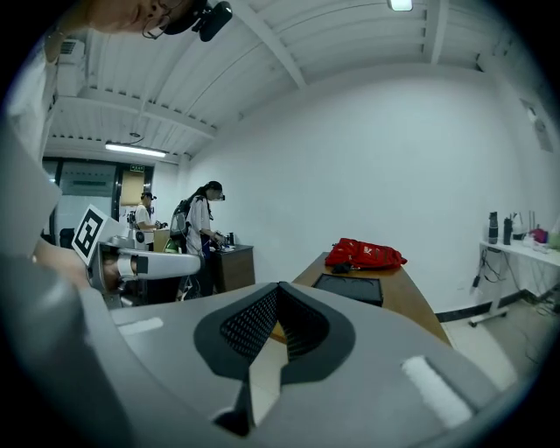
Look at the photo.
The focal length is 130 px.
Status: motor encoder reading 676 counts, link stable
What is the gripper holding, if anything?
Nothing that can be seen

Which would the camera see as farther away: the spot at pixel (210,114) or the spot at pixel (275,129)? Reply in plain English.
It would be the spot at pixel (210,114).

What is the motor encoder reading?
676 counts

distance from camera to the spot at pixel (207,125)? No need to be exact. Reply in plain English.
6ft from the camera.

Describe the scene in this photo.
A grey gripper with black ridged fingers fills the foreground of a white-walled room with a beamed ceiling. Ahead is a wooden table with a crumpled red item and a black tray-like object on it. On the left, people wearing head-mounted devices stand near other tables, and a white table with items on it is on the right.

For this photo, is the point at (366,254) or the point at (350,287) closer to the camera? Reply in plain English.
That would be the point at (350,287).

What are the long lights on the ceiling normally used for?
Lighting the room

